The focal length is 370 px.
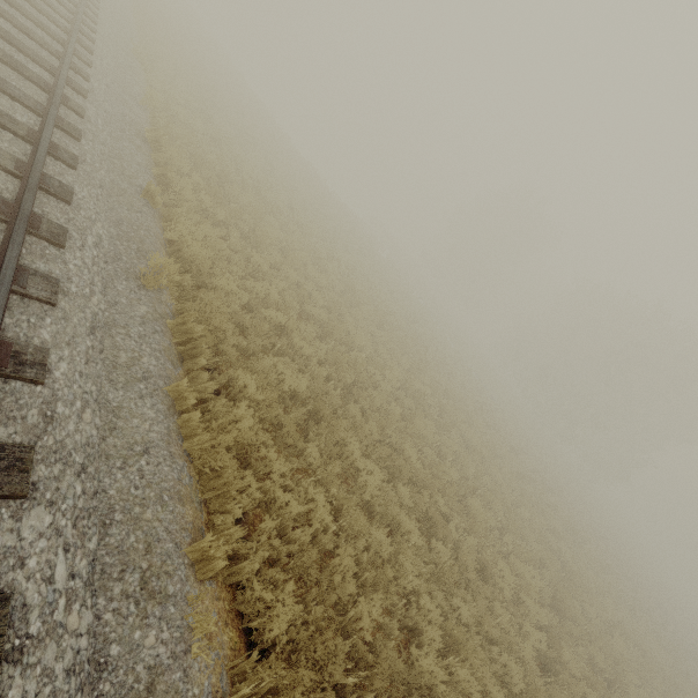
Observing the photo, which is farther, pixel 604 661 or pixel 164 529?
pixel 604 661

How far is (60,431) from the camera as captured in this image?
3.23 metres

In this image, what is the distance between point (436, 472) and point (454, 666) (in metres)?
4.68

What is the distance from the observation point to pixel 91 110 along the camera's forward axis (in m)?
7.63

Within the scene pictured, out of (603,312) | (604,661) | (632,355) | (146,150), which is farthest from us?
(603,312)

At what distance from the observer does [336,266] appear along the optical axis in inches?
648

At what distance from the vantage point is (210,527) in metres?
4.29

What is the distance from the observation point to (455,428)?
14830mm

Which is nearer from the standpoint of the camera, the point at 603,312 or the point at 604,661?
the point at 604,661

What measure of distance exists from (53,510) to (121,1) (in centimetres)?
2397

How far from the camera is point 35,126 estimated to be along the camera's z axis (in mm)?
5808

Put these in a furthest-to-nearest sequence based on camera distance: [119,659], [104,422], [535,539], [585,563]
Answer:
[585,563] → [535,539] → [104,422] → [119,659]

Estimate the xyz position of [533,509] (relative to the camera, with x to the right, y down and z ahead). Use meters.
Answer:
(7.50, 6.52, 15.08)

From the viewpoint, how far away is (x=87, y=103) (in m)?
7.67

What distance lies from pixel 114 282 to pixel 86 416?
2.38m

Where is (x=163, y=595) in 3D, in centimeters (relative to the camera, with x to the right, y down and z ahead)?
(-162, 215, 315)

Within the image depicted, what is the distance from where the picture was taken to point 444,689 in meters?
4.90

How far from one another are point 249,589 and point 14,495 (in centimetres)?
252

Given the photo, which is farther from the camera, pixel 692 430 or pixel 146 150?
pixel 692 430

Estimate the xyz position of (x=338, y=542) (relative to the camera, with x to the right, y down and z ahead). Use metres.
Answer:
(-0.17, 3.04, 5.75)
